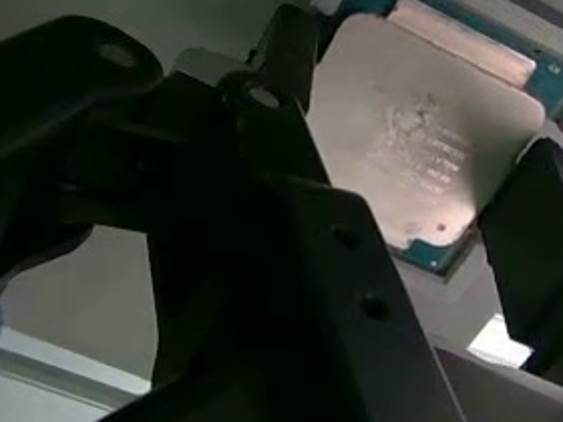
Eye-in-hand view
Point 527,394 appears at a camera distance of 87 millimetres.
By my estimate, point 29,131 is 91 millimetres from the camera.
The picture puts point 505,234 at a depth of 146 millimetres.
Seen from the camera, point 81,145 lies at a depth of 106 millimetres.
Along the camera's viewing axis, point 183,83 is 116 millimetres out.
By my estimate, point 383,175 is 154 millimetres from the camera.
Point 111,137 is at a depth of 106 millimetres.
